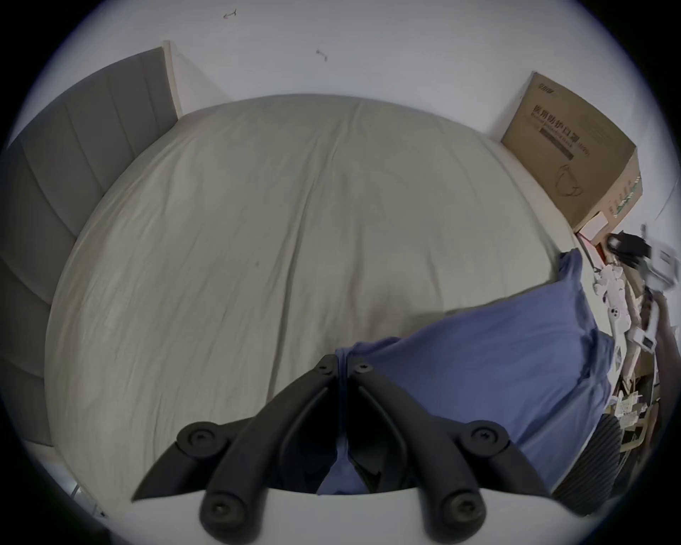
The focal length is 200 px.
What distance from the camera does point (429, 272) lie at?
202 mm

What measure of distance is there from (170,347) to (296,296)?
135 mm

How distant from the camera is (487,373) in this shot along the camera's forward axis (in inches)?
6.12

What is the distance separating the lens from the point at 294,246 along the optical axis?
20.0 centimetres

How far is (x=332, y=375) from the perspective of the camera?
0.278ft

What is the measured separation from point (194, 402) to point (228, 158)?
1.177 feet

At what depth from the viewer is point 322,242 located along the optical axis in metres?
0.206

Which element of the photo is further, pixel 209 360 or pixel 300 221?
pixel 300 221

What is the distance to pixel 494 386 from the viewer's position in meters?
0.149

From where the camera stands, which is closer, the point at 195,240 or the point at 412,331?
the point at 412,331

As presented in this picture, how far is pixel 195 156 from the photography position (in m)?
0.288

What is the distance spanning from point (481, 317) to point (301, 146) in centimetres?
37.2

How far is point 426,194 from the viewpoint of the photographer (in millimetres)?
271

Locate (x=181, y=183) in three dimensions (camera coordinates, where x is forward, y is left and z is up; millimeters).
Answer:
(244, 264, 150)

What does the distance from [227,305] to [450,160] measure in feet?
1.600

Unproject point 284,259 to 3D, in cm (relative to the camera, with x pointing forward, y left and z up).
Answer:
(19.2, 5.5, 1.4)

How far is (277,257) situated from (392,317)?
0.404 ft

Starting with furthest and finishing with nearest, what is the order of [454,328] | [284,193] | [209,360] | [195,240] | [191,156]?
1. [191,156]
2. [284,193]
3. [195,240]
4. [454,328]
5. [209,360]

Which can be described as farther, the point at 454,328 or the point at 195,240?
the point at 195,240

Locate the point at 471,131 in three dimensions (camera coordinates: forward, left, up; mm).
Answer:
(590, -548, 595)

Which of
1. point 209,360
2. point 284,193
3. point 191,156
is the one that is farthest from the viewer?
point 191,156

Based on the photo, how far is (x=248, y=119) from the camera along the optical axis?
38.3 centimetres

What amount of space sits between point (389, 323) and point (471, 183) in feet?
1.136
